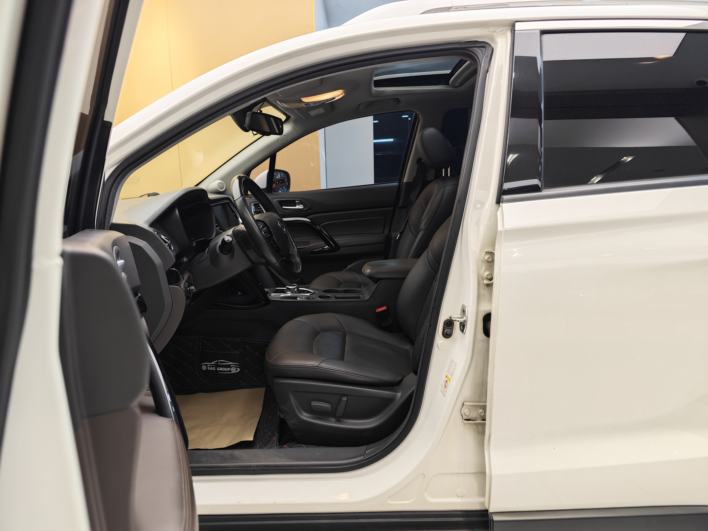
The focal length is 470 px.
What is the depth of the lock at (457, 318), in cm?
111.8
